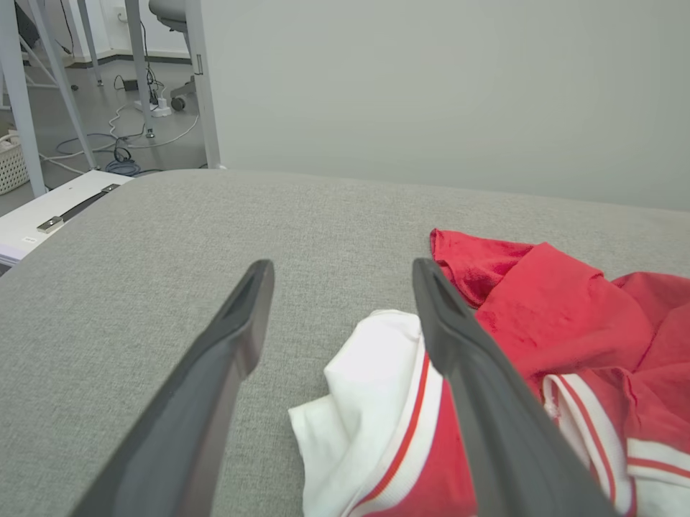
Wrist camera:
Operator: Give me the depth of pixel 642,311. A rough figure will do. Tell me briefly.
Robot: The distance between the lens and pixel 642,311 is 10 in.
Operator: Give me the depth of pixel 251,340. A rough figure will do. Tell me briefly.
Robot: The distance between the lens and pixel 251,340 is 3 in.
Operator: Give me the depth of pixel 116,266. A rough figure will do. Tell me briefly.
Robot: The distance between the lens and pixel 116,266 is 12 in.
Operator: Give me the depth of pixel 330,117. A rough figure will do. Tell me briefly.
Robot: The distance between the lens and pixel 330,117 is 26 in.
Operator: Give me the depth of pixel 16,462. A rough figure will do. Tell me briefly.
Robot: The distance between the lens and pixel 16,462 is 7 in.
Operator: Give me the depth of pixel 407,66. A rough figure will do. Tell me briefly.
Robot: The distance between the lens and pixel 407,66 is 23 in.
